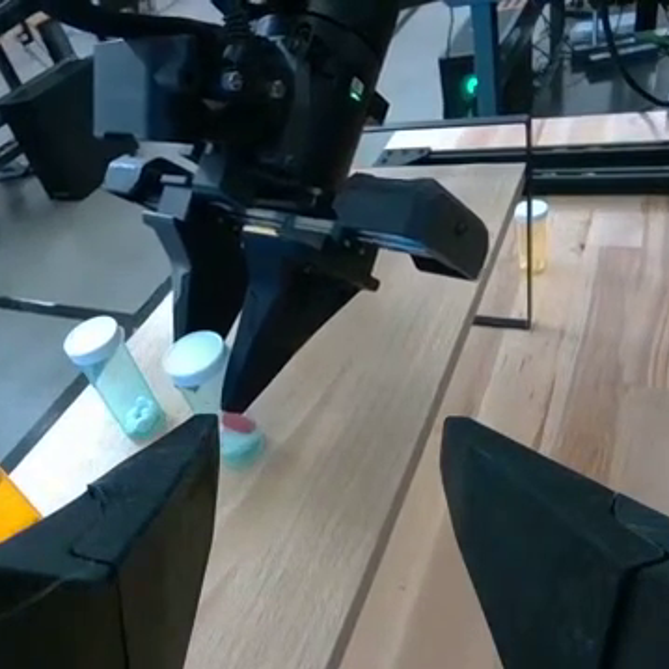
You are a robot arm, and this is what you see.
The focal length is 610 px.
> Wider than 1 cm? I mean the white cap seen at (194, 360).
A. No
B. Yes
B.
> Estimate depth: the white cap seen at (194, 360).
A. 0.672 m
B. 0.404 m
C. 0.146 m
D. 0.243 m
D.
